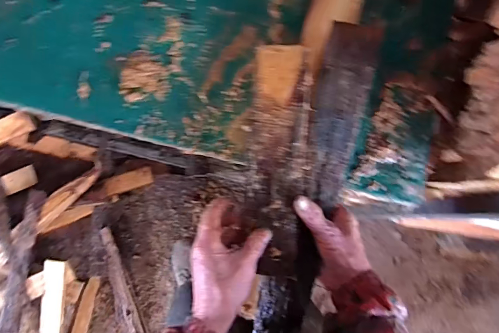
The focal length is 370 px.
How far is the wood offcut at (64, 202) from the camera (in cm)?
129.4
